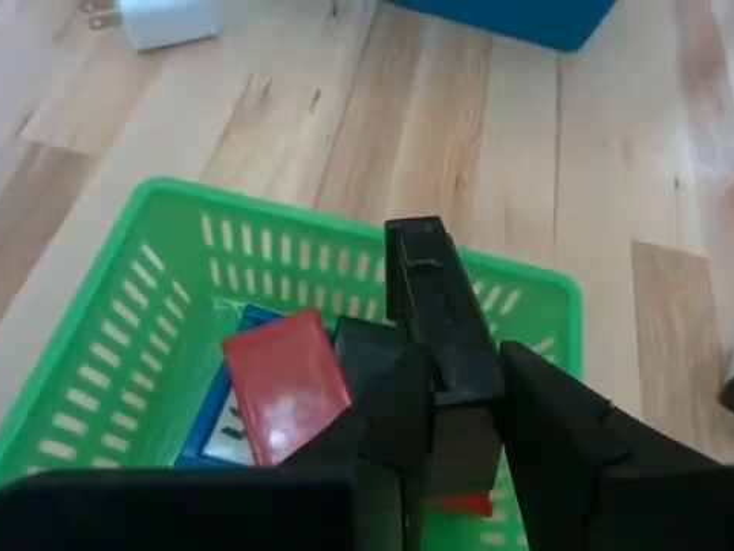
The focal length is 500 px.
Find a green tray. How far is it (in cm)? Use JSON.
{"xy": [210, 251], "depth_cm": 19.2}
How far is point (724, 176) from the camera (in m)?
0.316
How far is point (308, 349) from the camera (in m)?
0.173
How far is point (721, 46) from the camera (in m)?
0.390
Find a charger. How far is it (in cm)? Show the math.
Location: (162, 23)
Opposite edges: (89, 25), (220, 25)
Span in pixels = 220 - 89 = 131 px
True span ≈ 7.1 cm
Depth = focal length × true span / span in pixels = 500 × 7.1 / 131 = 27.1 cm
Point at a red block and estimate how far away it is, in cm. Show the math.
Location: (285, 369)
Opposite edges: (239, 404), (342, 370)
Span in pixels = √((342 - 239)² + (404 - 370)²) = 108 px
True span ≈ 3.6 cm
Depth = focal length × true span / span in pixels = 500 × 3.6 / 108 = 16.7 cm
